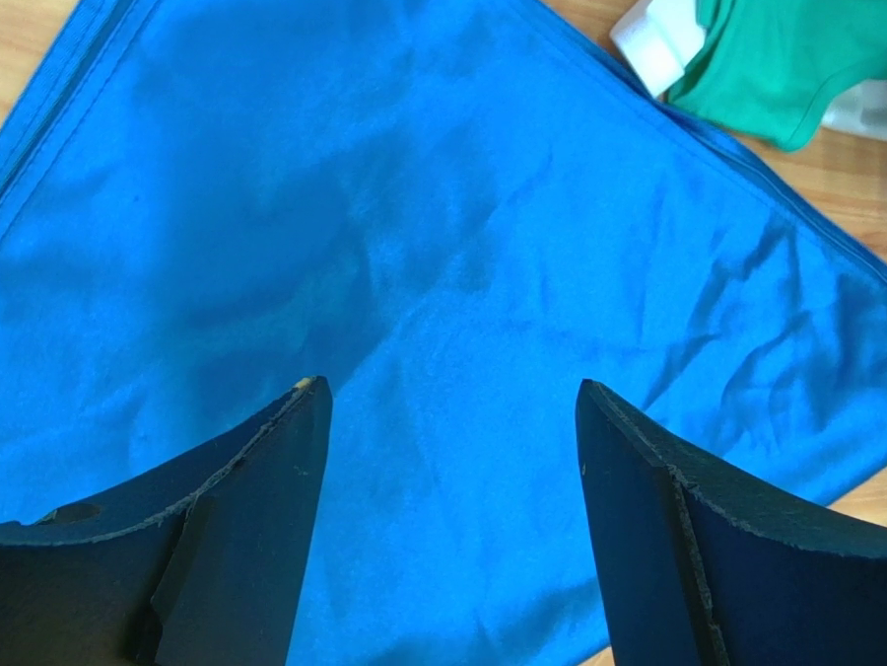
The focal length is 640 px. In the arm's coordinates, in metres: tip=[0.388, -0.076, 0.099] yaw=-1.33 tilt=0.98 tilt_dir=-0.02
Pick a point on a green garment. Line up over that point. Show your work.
Green garment: pixel (816, 21)
Where the gripper would land: (367, 380)
Offset right in the image: about 0.196 m
Offset up in the image: about 0.161 m
Image right, in the arm's axes = (cos(yaw), sin(yaw)) = (cos(-1.33), sin(-1.33)) = (0.238, -0.971)
Image up, in the arm's axes = (-sin(yaw), cos(yaw)) = (0.971, 0.238)
Move = offset right * image right + offset up * image up = 0.196 * (0.238, -0.971) + 0.161 * (0.971, 0.238) = (0.203, -0.152) m
New position = tip + move = (0.388, -0.076) + (0.203, -0.152) = (0.591, -0.228) m
Length of the move = sqrt(0.203^2 + (-0.152)^2) = 0.254 m
Lined up before the move (within 0.02 m)? 0.254 >= 0.02, so no
